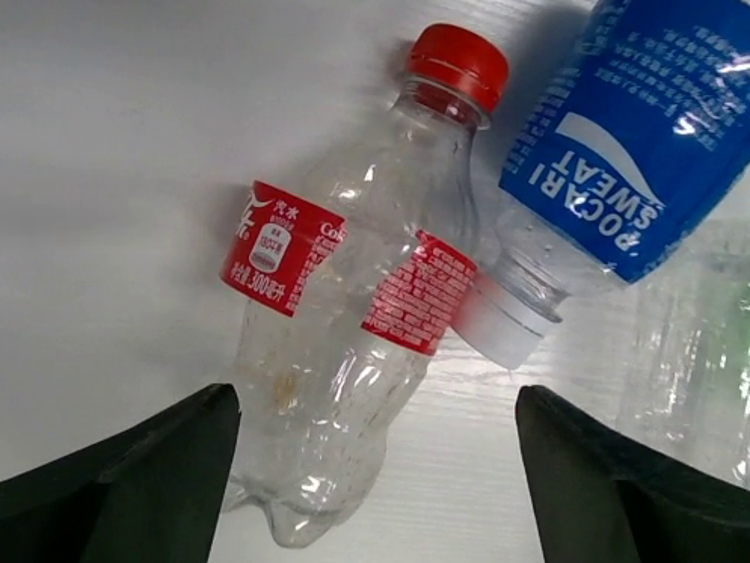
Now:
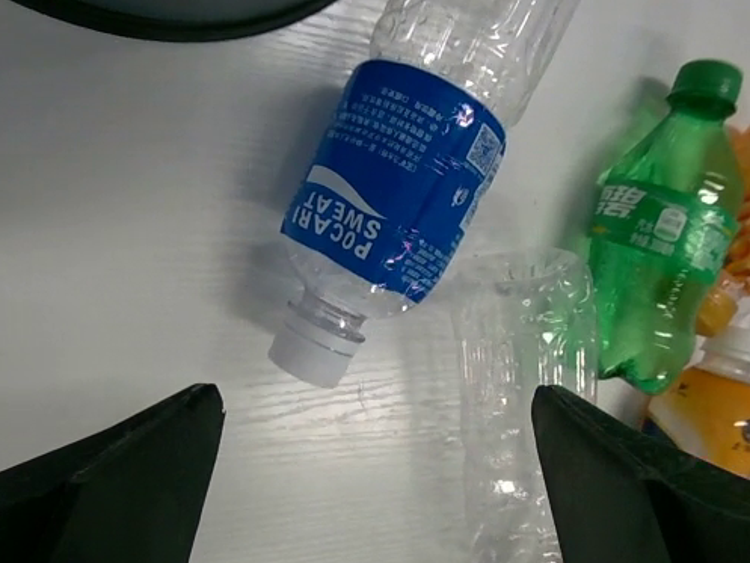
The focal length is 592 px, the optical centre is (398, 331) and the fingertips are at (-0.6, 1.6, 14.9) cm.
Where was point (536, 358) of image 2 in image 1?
[743, 358]
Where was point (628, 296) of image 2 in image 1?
out of view
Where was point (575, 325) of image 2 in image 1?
out of view
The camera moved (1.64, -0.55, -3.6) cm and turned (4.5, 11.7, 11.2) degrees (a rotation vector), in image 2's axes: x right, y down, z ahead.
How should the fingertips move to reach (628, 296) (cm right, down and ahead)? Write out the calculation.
In image 1: out of view, so can't triangulate
Depth ~ 27.7 cm
Right of the camera = (x - centre x) * depth / focal length = (628 - 398) * 27.7 / 592 = 10.8 cm
Down from the camera = (y - centre y) * depth / focal length = (296 - 331) * 27.7 / 592 = -1.6 cm
Offset = (right, down, depth) - fingertips = (10.8, -1.6, 27.7) - (-0.6, 1.6, 14.9) = (11.4, -3.2, 12.8) cm
Between the fingers? no
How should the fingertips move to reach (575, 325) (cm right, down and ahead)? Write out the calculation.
In image 1: out of view, so can't triangulate
Depth ~ 26.0 cm
Right of the camera = (x - centre x) * depth / focal length = (575 - 398) * 26.0 / 592 = 7.8 cm
Down from the camera = (y - centre y) * depth / focal length = (325 - 331) * 26.0 / 592 = -0.3 cm
Offset = (right, down, depth) - fingertips = (7.8, -0.3, 26.0) - (-0.6, 1.6, 14.9) = (8.4, -1.9, 11.1) cm
Between the fingers? no
